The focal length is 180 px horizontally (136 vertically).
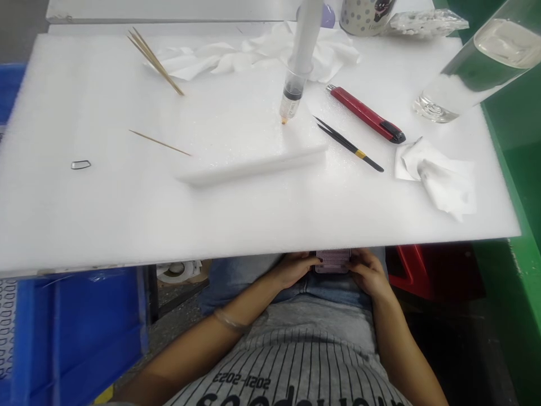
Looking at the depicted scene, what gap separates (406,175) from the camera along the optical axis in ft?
0.602

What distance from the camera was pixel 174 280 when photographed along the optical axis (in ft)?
2.588

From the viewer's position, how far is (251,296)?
29.8 centimetres

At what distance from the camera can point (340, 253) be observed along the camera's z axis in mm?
326

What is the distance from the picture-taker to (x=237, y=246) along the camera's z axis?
0.667 ft

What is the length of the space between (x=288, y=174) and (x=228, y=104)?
0.108m

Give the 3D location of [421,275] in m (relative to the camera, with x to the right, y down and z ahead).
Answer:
(0.436, 0.280, 0.439)

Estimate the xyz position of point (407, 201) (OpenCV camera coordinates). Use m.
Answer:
(0.158, -0.002, 0.179)

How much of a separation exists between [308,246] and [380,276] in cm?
19.6

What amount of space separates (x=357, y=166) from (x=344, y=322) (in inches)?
12.56

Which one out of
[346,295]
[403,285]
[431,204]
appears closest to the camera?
[431,204]

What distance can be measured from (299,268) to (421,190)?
0.781ft

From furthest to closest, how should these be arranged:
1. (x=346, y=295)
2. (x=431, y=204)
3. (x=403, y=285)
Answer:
(x=403, y=285), (x=346, y=295), (x=431, y=204)

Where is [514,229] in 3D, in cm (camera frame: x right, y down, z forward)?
(29.2, 4.3, 15.8)

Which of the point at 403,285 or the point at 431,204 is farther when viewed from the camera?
the point at 403,285

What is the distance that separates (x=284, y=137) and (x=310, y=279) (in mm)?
327

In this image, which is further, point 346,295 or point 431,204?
point 346,295

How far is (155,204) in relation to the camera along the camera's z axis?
0.224 metres

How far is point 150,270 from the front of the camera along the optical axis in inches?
19.98

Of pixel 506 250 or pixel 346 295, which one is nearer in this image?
pixel 506 250

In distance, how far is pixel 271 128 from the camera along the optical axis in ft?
0.586

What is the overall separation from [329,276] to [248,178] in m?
0.298

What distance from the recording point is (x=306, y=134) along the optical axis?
17.5 centimetres
